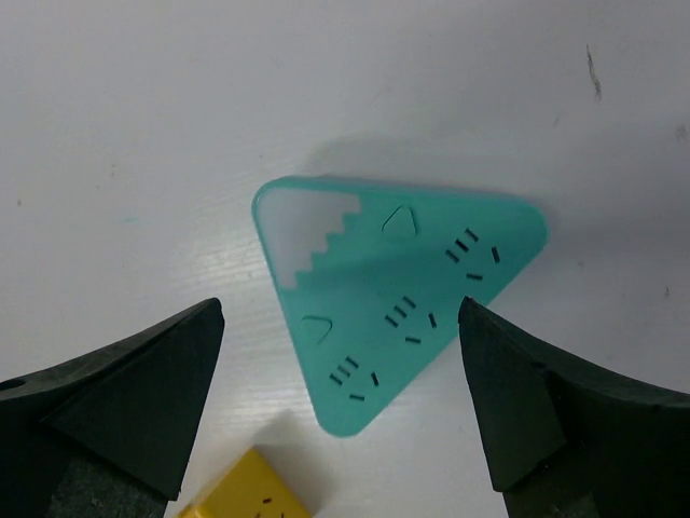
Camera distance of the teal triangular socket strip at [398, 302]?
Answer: Its depth is about 19.9 centimetres.
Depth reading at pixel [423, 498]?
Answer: Somewhere near 24.3 centimetres.
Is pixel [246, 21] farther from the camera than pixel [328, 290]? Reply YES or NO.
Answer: YES
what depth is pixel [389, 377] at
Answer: Roughly 20.9 centimetres.
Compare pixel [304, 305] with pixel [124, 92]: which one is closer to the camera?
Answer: Pretty sure it's pixel [304, 305].
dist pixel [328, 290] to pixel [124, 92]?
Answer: Best guess: 18.8 centimetres.
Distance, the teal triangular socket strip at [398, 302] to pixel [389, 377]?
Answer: Close to 3.9 centimetres.
